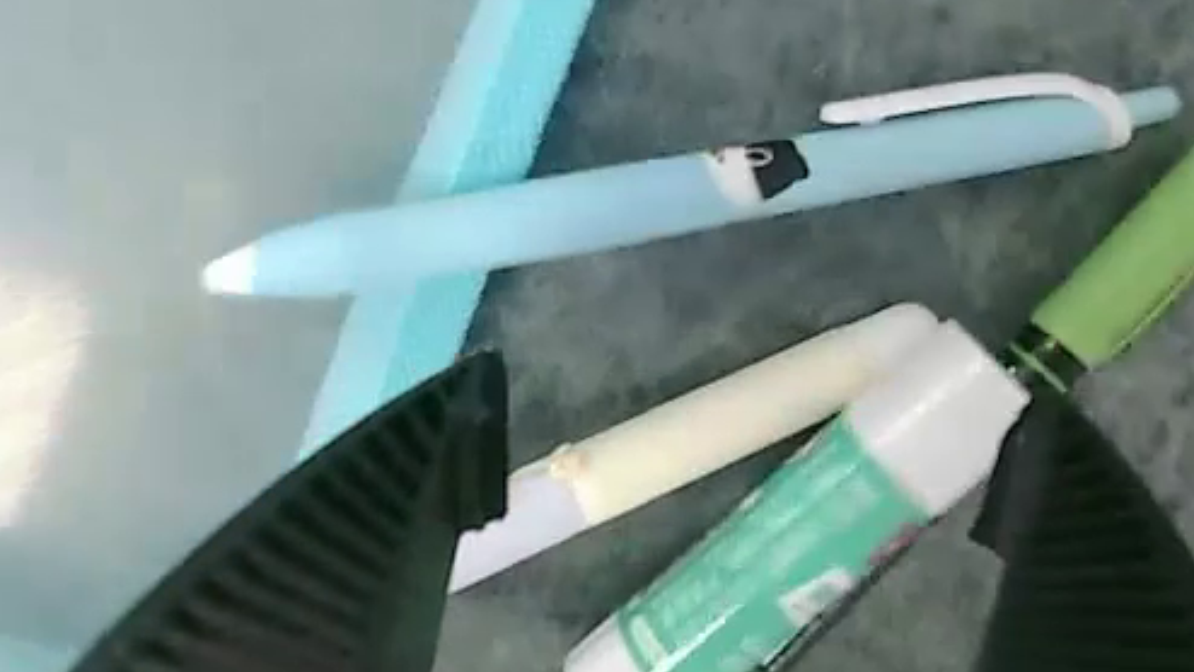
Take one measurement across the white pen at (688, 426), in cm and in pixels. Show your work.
Physical span ≈ 1.3 cm
Edge pixels: (674, 396), (710, 473)
Span in pixels = √((710 − 674)² + (473 − 396)²) = 85 px
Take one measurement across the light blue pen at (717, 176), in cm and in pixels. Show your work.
Physical span ≈ 16.2 cm
Edge pixels: (200, 278), (1173, 87)
Span in pixels = √((1173 − 200)² + (278 − 87)²) = 992 px
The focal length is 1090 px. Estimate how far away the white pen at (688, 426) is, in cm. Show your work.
Distance from the camera = focal length × physical span ÷ span in pixels = 1090 × 1.3 ÷ 85 = 16.7 cm
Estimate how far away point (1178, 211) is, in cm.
16.9
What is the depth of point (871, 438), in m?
0.16
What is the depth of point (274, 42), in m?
0.17
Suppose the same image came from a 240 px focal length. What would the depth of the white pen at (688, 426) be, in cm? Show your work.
Distance from the camera = focal length × physical span ÷ span in pixels = 240 × 1.3 ÷ 85 = 3.7 cm
